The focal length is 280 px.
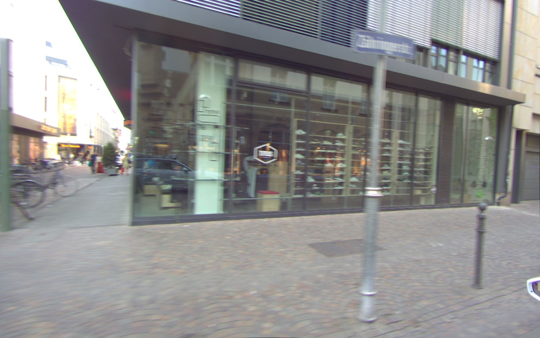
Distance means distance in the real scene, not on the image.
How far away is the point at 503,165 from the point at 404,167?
522 centimetres

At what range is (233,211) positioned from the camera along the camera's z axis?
6887 millimetres

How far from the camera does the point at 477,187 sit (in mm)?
11657

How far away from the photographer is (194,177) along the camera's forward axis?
6.52 meters

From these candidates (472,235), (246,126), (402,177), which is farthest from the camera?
(246,126)

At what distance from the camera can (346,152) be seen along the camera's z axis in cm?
806

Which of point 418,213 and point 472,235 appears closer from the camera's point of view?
point 472,235

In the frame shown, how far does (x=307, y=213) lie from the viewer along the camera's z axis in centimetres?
738

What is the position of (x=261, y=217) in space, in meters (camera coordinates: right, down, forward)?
(-0.26, 1.10, 6.91)

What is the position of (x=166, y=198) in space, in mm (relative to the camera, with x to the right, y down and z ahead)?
(-2652, 670, 6940)

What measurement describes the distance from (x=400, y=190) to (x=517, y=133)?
251 inches

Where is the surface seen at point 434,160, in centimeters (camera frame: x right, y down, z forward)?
(572, -37, 977)

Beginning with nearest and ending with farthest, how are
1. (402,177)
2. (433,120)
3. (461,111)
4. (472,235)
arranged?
1. (472,235)
2. (402,177)
3. (433,120)
4. (461,111)

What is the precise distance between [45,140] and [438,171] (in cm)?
6805

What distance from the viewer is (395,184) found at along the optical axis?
36.1 ft

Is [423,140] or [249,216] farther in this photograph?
[423,140]

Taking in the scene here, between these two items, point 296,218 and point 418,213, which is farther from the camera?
point 418,213

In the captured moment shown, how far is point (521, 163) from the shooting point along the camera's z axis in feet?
43.7

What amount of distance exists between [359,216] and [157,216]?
16.7ft

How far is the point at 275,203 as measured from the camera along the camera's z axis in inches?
286

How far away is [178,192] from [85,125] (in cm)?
6608

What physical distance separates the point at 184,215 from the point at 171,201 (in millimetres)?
450

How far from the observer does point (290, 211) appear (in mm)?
7196
